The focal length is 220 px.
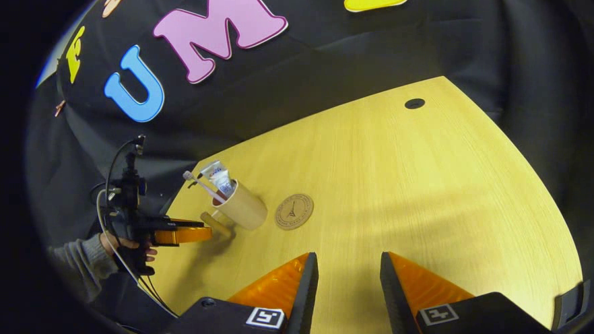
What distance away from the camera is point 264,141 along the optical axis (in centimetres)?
74.2

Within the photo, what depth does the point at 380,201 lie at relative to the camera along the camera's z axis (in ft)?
1.020

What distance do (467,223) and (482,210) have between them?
30mm

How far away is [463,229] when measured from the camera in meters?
0.196

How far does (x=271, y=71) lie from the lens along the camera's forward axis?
22.52 inches

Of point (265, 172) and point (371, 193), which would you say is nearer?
point (371, 193)

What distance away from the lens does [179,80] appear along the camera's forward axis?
0.590 m

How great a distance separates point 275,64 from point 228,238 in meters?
0.520

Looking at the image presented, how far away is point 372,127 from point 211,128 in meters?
0.605

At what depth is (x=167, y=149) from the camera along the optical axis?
88.5cm

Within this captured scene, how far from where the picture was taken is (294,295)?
0.095 meters

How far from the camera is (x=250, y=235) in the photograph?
41.9 cm

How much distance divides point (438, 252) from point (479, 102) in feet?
1.784

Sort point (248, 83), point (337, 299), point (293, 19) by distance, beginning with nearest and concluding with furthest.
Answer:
1. point (337, 299)
2. point (293, 19)
3. point (248, 83)

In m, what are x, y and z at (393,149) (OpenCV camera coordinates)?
(0.181, -0.038, 0.378)

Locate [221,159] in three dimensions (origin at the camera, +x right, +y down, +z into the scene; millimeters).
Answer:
(-308, -30, 838)

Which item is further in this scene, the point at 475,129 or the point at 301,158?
the point at 301,158

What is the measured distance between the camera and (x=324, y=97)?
2.078 ft

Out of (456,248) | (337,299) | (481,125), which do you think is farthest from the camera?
(481,125)

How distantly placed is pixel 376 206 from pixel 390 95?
1.329 feet

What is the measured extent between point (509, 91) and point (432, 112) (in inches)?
11.04

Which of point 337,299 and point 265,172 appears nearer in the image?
point 337,299

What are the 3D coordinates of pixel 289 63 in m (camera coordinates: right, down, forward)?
(-0.033, -0.325, 0.546)
